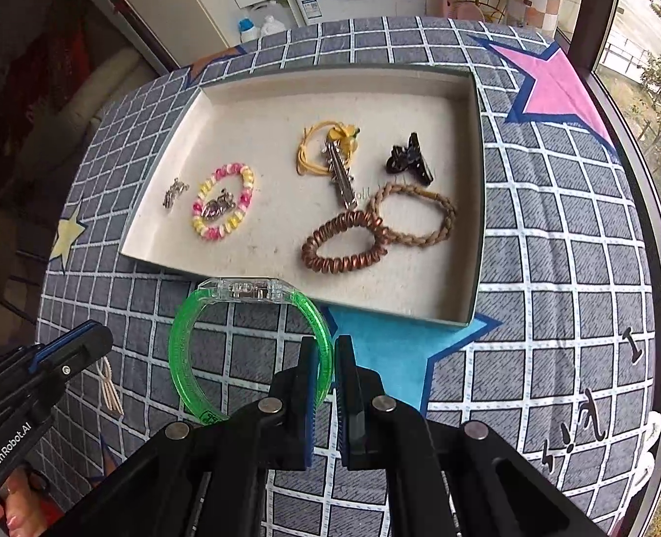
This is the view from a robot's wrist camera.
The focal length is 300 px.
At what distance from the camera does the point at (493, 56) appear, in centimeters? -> ~23.8 cm.
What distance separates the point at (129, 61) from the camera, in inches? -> ~32.5 in.
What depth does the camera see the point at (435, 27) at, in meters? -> ~0.266 m.
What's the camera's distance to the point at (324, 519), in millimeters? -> ~161 mm.
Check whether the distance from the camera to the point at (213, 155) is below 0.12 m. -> No.
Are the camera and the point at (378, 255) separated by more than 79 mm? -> Yes.
